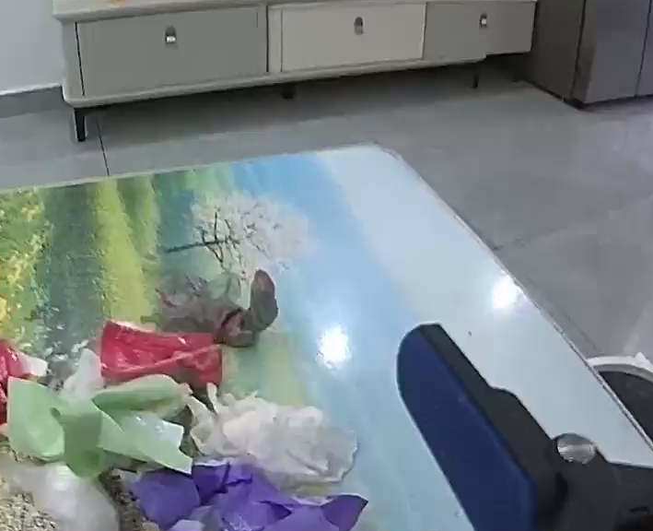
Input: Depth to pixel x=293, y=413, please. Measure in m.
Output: approx. 0.294 metres
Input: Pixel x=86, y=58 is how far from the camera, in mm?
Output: approx. 1425 millimetres
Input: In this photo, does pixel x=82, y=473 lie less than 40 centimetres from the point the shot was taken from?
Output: yes
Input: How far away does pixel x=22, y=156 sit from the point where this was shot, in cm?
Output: approx. 147.5 centimetres
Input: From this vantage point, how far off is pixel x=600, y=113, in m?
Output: approx. 2.062 metres
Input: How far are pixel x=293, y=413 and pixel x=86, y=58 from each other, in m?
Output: approx. 1.466 metres
